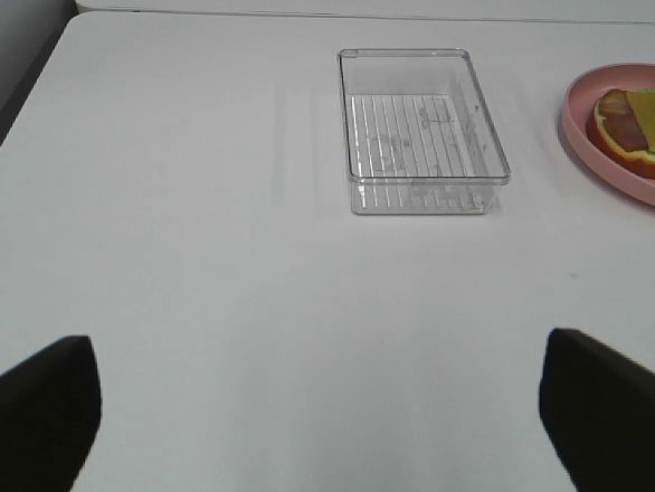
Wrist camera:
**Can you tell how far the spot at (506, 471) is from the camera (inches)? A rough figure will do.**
It's 14 inches away.

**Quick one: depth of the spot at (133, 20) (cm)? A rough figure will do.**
Looks like 67 centimeters.

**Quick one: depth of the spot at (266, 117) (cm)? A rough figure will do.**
56 centimeters or so.

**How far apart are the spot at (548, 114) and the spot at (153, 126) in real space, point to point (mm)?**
About 407 millimeters apart.

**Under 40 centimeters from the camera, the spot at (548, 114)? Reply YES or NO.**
NO

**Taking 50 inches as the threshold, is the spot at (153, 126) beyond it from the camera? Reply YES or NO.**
NO

